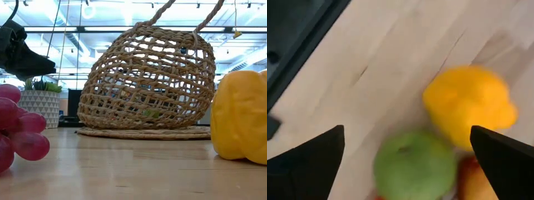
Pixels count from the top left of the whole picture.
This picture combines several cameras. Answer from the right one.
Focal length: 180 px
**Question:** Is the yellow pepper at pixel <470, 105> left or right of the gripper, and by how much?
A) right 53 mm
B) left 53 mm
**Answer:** A) right 53 mm

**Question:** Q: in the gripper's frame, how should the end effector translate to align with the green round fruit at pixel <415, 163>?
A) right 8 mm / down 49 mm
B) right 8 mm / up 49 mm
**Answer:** A) right 8 mm / down 49 mm

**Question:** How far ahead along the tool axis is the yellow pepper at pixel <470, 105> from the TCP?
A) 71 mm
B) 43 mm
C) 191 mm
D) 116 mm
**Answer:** B) 43 mm

